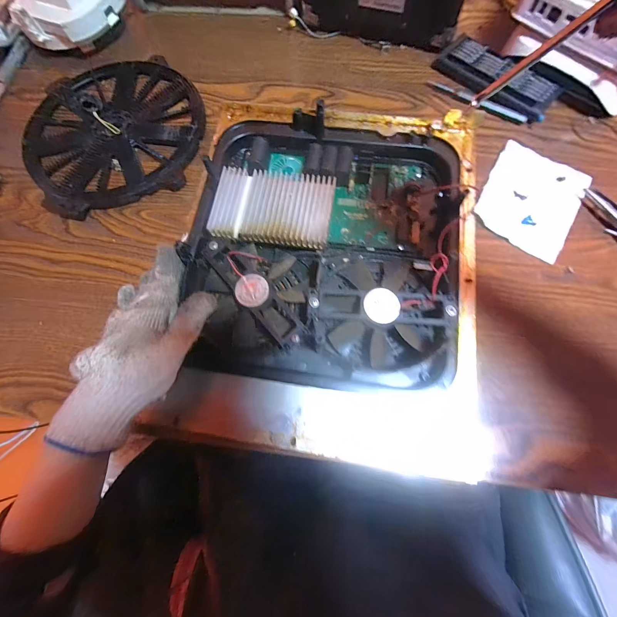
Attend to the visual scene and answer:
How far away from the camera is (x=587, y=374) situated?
284mm

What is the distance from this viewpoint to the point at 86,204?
34.0 cm

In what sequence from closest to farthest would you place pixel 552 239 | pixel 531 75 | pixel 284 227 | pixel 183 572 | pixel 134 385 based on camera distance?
pixel 134 385
pixel 284 227
pixel 552 239
pixel 531 75
pixel 183 572

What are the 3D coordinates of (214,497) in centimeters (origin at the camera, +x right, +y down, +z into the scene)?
(-16.0, 32.0, 48.6)

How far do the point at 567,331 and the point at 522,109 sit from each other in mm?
283

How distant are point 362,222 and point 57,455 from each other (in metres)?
0.328

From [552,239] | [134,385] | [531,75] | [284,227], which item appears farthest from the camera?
[531,75]

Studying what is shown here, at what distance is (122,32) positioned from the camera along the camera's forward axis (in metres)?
0.429

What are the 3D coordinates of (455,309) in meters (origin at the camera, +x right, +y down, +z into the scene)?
(0.138, 0.001, 0.270)

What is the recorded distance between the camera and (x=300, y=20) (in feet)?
1.337

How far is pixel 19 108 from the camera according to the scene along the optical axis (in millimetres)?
384

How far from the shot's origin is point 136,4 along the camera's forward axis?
42.4 cm

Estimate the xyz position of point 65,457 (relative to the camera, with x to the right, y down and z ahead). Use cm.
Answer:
(-16.8, 10.3, 19.8)

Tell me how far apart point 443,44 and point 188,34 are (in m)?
0.366

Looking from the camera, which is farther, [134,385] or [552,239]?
[552,239]

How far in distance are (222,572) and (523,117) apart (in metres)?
0.736

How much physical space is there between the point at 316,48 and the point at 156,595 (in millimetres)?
811

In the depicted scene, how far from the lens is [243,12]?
1.421 ft

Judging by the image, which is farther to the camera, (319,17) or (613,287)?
(319,17)

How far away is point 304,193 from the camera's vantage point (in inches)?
12.00

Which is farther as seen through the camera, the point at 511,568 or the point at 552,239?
the point at 511,568

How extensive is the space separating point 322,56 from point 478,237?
1.115ft

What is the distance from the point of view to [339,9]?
0.384 meters
